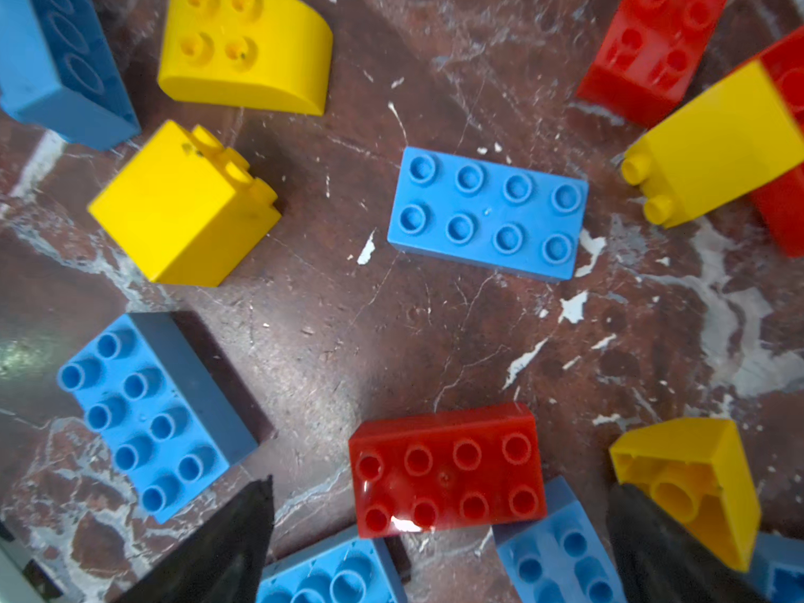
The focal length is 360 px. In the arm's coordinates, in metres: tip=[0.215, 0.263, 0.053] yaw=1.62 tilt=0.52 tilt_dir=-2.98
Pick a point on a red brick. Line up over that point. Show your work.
Red brick: at (446, 470)
Spot straight below the gripper: (436, 459)
Error right in the image ~ 0.004 m
Error up in the image ~ -0.003 m
Image right, in the arm's axes = (cos(yaw), sin(yaw)) = (cos(1.62), sin(1.62)) = (-0.049, 0.999)
Image up, in the arm's axes = (-sin(yaw), cos(yaw)) = (-0.999, -0.049)
Move = error right * image right + error up * image up = 0.004 * (-0.049, 0.999) + (-0.003) * (-0.999, -0.049) = (0.003, 0.004) m
Target = tip + move = (0.215, 0.263) + (0.003, 0.004) = (0.218, 0.267) m
Length of the move = sqrt(0.003**2 + 0.004**2) = 0.005 m
Already lined up (within 0.02 m)? 0.005 < 0.02, so yes
